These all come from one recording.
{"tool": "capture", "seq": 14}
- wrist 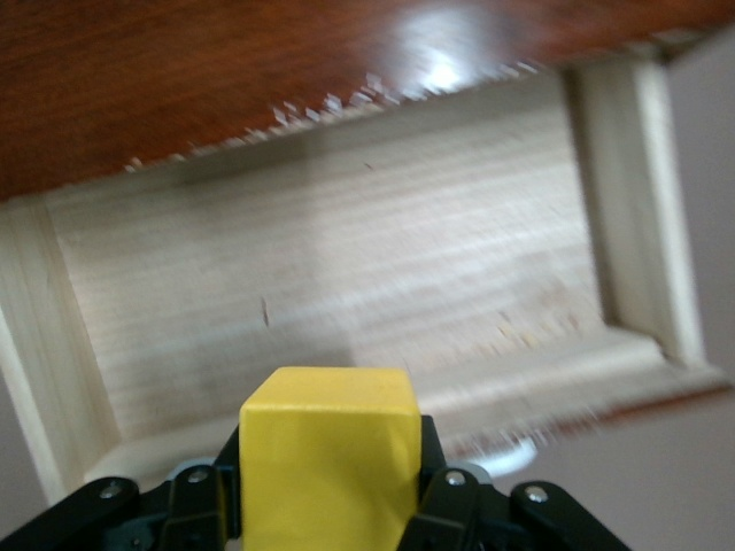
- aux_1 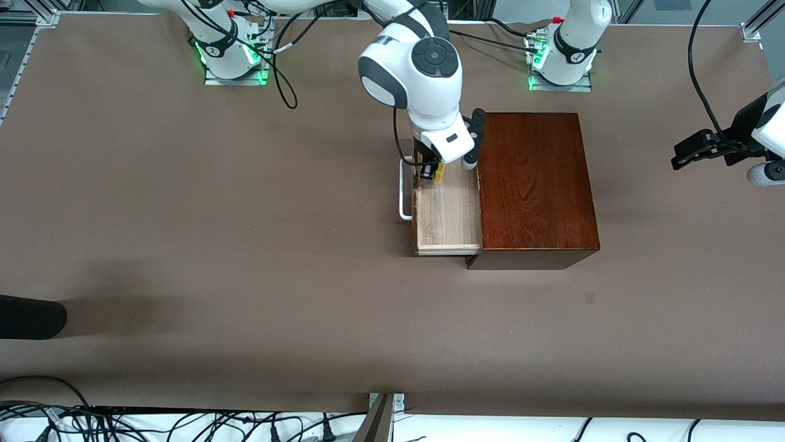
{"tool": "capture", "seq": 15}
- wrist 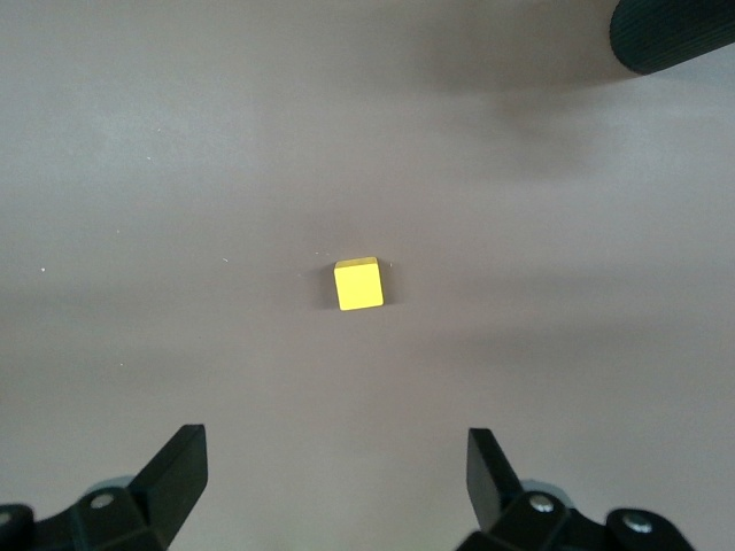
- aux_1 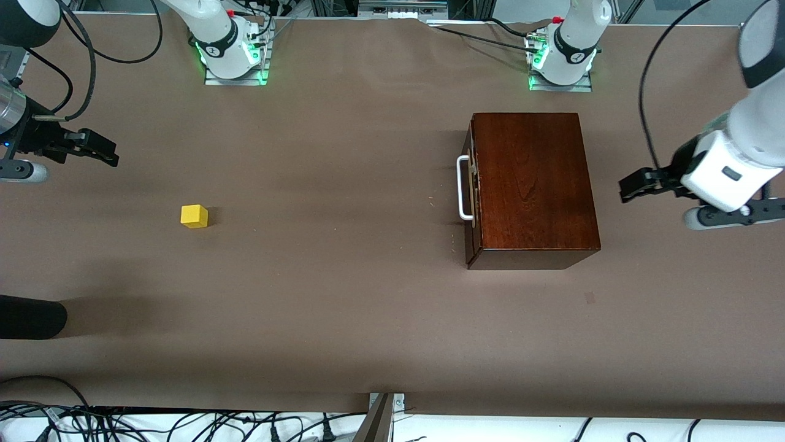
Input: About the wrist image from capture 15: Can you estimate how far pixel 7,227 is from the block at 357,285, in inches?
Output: 16.6 inches
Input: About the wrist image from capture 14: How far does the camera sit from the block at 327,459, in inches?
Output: 4.7 inches
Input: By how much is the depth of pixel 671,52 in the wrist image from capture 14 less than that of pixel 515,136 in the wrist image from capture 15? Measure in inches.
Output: 13.0 inches
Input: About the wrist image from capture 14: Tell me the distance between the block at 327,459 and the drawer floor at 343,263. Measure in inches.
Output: 5.7 inches
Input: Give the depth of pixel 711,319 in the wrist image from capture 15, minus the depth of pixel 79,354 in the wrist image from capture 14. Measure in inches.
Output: 12.9 inches
